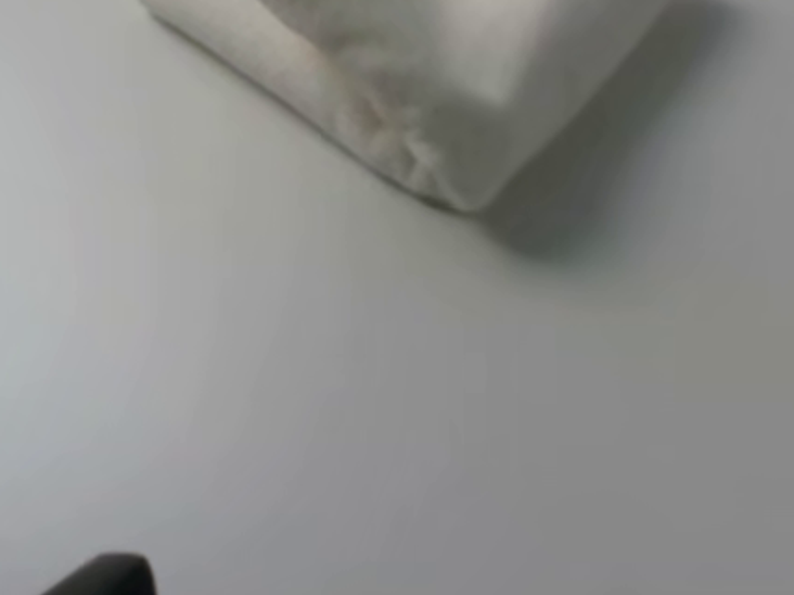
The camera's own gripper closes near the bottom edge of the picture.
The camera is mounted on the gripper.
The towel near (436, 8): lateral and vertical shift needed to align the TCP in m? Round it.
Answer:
Move 0.04 metres left and 0.00 metres up.
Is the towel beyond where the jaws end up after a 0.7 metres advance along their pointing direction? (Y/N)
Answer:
N
